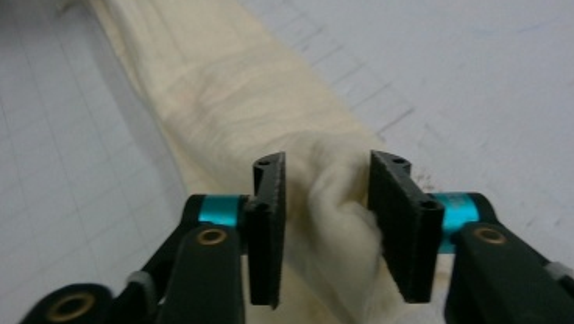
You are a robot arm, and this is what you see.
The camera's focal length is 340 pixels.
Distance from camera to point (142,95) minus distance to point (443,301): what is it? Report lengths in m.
0.078m
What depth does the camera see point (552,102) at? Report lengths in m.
0.157m
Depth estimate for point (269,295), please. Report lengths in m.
0.075m
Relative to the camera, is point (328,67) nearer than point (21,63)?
yep
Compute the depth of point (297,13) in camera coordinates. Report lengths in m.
0.217m
